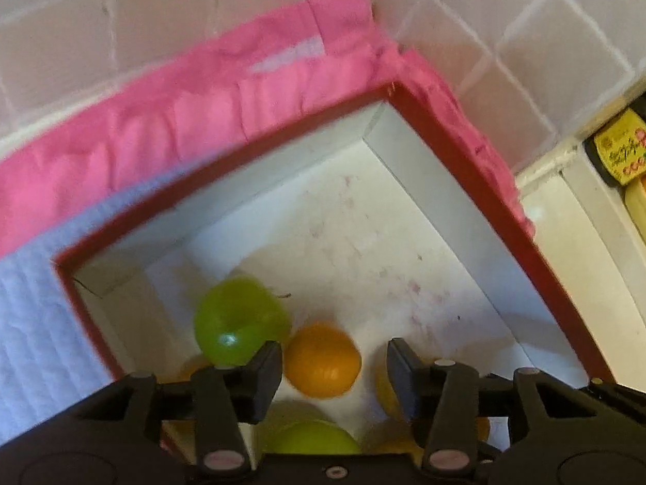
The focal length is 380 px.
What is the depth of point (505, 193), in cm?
25.7
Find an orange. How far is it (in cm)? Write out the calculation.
Position in the image: (321, 359)
Edges: (302, 393), (341, 330)
Size in the image = sqrt((341 - 302)**2 + (393 - 330)**2) = 74 px
True size ~ 3.7 cm
Distance = focal length * true size / size in the image = 380 * 3.7 / 74 = 19.0 cm
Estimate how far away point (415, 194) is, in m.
0.267
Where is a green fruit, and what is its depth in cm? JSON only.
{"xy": [237, 317], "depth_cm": 16.1}
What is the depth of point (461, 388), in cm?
8.5
